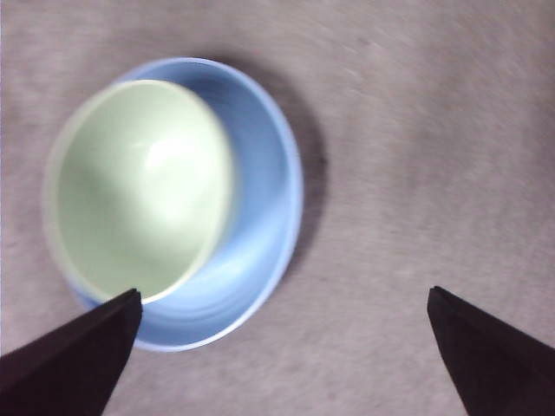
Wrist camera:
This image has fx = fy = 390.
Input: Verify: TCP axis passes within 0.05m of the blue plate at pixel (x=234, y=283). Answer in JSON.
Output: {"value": false}
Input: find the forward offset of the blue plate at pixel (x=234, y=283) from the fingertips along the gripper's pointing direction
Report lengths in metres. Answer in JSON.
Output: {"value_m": 0.136}
